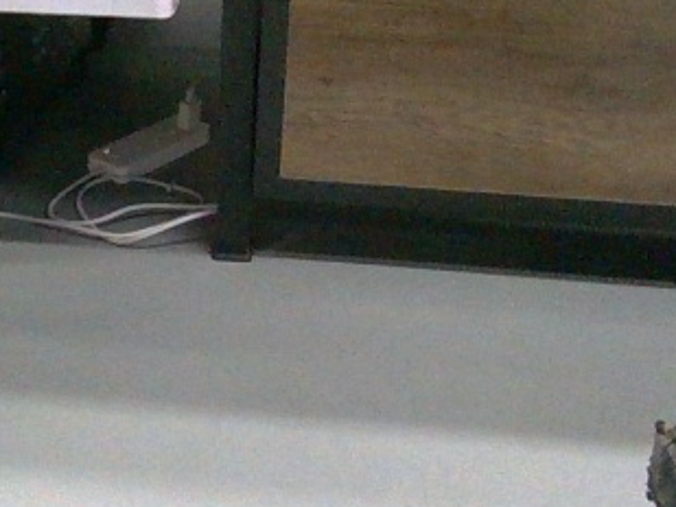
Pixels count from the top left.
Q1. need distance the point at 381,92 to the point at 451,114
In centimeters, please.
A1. That's roughly 8.1 cm.

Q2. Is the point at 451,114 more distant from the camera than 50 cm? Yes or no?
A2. yes

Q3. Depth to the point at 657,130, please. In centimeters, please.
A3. Maybe 98.9 cm.

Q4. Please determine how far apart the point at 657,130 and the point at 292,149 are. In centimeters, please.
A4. About 39.5 cm.

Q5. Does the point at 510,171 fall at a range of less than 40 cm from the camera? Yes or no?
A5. no

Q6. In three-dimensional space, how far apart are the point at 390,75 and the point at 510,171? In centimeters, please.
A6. The distance is about 18.0 cm.

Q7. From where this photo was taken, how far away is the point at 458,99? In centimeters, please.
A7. The point at 458,99 sits about 97.1 cm away.

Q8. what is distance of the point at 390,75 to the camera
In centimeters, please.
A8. Roughly 95.5 cm.

